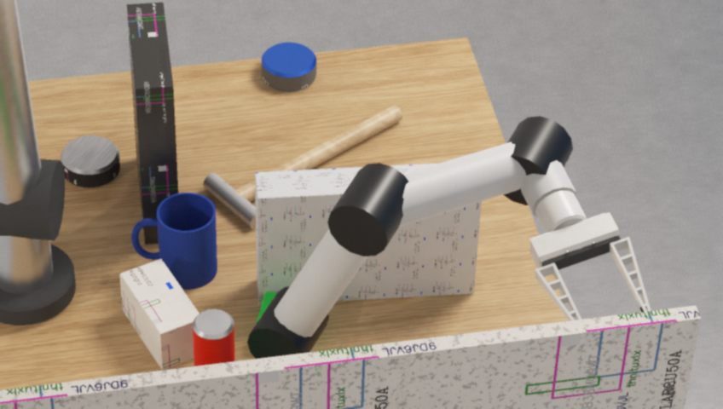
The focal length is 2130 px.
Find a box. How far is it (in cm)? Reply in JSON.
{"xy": [159, 313], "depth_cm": 280.8}
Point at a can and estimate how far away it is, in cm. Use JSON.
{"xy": [288, 66], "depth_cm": 324.9}
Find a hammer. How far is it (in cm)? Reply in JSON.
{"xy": [302, 162], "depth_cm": 310.6}
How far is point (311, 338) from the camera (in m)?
2.69
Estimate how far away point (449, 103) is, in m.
3.25
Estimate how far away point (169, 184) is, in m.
2.93
